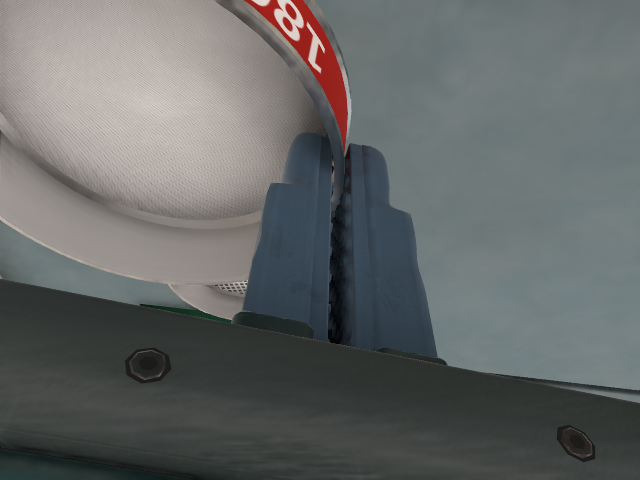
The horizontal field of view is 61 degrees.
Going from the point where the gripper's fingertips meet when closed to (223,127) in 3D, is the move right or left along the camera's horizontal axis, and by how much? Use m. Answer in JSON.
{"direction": "left", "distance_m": 0.030}

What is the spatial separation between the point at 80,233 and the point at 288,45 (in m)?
0.103

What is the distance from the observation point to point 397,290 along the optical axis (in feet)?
0.326

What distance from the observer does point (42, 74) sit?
5.66 inches

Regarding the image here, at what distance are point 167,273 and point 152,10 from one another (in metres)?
0.081

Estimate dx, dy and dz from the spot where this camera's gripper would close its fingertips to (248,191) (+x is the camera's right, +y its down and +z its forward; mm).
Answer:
(-26, 4, 19)

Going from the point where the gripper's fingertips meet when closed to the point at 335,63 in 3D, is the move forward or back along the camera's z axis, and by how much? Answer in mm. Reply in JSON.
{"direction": "back", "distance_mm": 24}

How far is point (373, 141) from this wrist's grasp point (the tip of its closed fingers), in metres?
0.185

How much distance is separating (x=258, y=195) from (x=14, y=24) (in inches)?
3.05

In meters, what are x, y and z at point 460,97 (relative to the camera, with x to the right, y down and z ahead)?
(0.077, -0.078, 0.300)

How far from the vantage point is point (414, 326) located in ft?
0.305

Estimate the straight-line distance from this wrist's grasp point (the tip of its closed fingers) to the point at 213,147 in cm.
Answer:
3.6

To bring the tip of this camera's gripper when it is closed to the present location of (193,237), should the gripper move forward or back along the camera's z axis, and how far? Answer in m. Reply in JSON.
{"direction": "forward", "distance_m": 0.033}

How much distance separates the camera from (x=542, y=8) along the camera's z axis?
0.258 meters

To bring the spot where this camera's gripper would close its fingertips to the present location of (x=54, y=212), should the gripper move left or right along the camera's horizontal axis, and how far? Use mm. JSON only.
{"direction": "left", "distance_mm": 86}

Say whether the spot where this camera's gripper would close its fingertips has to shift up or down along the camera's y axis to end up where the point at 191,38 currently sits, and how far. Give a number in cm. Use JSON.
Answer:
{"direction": "up", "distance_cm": 2.9}

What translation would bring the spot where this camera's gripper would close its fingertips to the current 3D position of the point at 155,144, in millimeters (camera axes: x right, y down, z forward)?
(-51, -9, 8)

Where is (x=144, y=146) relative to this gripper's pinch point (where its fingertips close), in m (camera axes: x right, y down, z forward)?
(-0.055, -0.008, 0.009)

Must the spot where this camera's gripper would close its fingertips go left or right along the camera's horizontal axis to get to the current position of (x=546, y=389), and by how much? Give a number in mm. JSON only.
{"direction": "right", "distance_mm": 26}

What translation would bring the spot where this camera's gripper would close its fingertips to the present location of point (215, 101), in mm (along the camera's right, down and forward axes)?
(-31, -18, -7)
